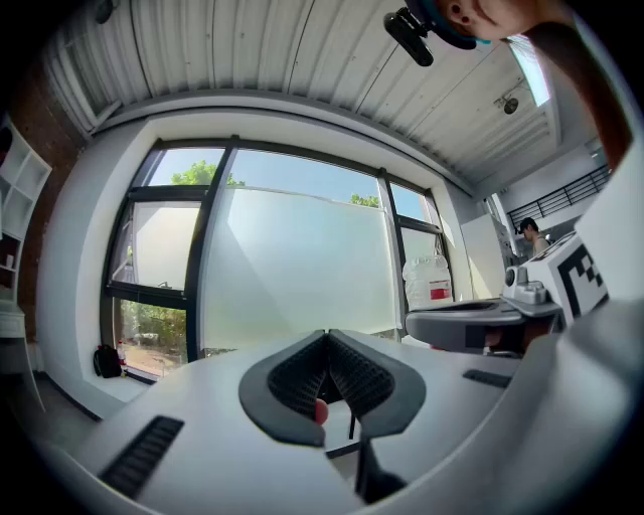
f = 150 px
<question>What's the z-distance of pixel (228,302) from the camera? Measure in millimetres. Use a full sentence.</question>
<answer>The range from the camera to pixel (228,302) is 920 millimetres.</answer>
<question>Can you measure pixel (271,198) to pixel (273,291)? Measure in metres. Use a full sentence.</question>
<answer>Between pixel (271,198) and pixel (273,291), the distance is 0.756 metres.</answer>
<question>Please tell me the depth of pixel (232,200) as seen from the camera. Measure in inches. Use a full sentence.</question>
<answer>The camera sees pixel (232,200) at a depth of 43.0 inches.</answer>
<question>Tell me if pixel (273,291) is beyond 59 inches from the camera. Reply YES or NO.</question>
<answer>NO</answer>
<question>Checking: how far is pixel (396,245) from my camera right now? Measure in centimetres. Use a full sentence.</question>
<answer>The estimated depth of pixel (396,245) from the camera is 138.3 centimetres.</answer>
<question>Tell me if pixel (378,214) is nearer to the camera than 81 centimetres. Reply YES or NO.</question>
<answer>NO</answer>
